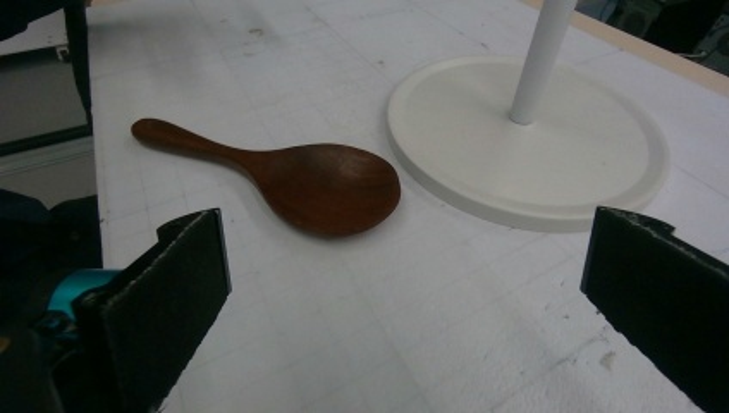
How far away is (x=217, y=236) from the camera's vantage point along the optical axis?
0.282 ft

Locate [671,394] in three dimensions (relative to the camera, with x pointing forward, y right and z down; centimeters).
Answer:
(16.1, 13.3, 8.2)

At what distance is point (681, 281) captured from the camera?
6.8 centimetres

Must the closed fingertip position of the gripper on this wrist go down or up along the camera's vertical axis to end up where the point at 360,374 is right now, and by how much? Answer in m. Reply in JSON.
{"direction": "down", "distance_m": 0.069}

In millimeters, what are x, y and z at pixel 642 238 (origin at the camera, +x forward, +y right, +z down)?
(76, 57, 7)

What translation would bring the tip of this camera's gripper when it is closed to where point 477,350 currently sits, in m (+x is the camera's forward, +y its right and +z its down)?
(0.063, 0.044, 0.061)

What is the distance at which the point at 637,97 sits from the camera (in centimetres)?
32.5

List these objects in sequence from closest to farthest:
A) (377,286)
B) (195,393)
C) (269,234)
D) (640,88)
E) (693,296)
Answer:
(693,296), (195,393), (377,286), (269,234), (640,88)

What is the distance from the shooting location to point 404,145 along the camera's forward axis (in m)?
0.264

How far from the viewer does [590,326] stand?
18.3 cm

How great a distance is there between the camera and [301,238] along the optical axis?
222mm

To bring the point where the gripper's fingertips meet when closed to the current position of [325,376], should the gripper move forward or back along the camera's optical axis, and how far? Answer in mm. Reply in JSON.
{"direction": "forward", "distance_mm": 55}

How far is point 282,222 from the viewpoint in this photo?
0.757 feet

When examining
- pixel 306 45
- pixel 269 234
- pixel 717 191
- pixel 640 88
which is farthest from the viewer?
pixel 306 45

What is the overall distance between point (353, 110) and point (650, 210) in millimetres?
223

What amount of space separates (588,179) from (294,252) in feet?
0.621

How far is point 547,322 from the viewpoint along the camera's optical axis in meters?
0.185

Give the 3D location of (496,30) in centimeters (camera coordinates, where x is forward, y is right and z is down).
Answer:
(42.7, 15.1, -20.2)

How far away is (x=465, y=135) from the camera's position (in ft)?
0.885

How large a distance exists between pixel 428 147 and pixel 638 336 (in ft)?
0.639

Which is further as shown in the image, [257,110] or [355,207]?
[257,110]

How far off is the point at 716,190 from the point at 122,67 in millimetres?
503

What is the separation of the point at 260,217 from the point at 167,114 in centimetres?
15.2

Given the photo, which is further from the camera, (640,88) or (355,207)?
(640,88)

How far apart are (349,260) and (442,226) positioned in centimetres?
6.1

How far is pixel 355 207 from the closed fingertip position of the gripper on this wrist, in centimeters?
11.3

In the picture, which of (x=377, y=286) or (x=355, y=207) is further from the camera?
(x=355, y=207)
